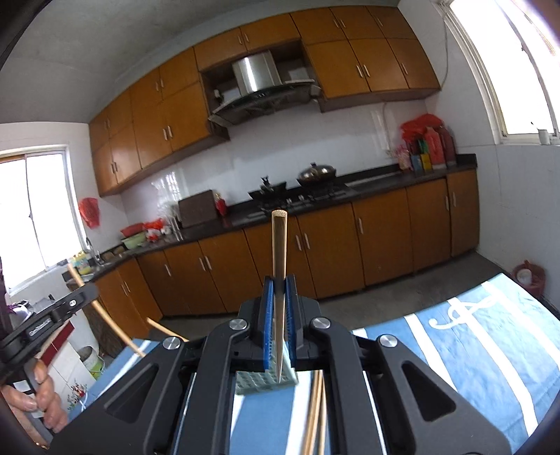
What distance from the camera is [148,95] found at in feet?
4.883

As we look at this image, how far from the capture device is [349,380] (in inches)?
1.92

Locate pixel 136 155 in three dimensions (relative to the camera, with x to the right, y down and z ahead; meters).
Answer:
(-1.378, -0.690, 1.660)

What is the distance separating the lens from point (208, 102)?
151.4 centimetres

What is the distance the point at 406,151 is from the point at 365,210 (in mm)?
843

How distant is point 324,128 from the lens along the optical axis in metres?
1.782

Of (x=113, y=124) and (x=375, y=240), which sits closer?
(x=375, y=240)

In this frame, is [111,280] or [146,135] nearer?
[111,280]

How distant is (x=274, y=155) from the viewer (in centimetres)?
189.7

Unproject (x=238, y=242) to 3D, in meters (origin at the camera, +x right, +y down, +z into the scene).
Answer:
(-0.293, 0.108, 1.525)

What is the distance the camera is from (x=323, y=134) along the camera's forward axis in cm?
179.8

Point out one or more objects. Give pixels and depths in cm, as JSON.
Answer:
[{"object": "small grey perforated holder", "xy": [266, 382], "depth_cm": 33.4}]

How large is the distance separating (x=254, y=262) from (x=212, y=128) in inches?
44.12

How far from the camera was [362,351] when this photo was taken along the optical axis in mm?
67

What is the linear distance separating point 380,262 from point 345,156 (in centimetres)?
97.9

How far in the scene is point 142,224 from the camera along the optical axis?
2090 mm

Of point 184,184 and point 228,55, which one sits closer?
point 228,55

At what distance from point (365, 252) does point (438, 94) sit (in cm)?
162.2
